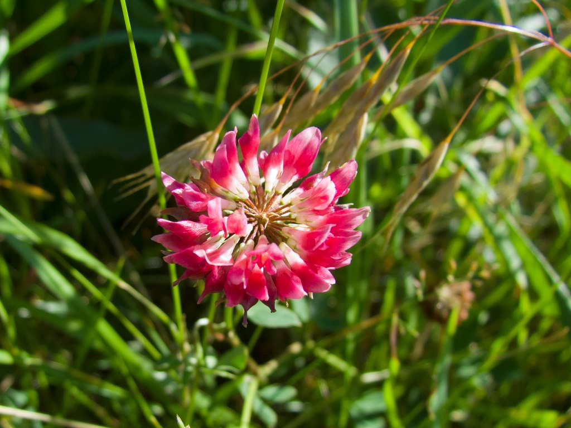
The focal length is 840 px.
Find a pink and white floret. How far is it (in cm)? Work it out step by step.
Position in the image: (262, 221)
Endpoints: (154, 240), (366, 208)
Apparent size = √((366 − 154)² + (240 − 208)²) = 214 px
True size ≈ 2.4 cm
Depth = focal length × true size ÷ apparent size = 840 × 2.4 ÷ 214 = 9.4 cm
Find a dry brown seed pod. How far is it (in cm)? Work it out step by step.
Position in the image: (419, 184)
Endpoints: (386, 241), (449, 136)
Apparent size = √((449 − 386)² + (241 − 136)²) = 122 px
True size ≈ 1.6 cm
Depth = focal length × true size ÷ apparent size = 840 × 1.6 ÷ 122 = 11.0 cm
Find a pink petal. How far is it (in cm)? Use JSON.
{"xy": [335, 218], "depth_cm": 9.5}
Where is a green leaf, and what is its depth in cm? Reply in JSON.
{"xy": [274, 317], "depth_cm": 11.7}
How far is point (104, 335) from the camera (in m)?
0.12
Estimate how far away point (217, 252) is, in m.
0.09
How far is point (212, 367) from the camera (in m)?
0.11
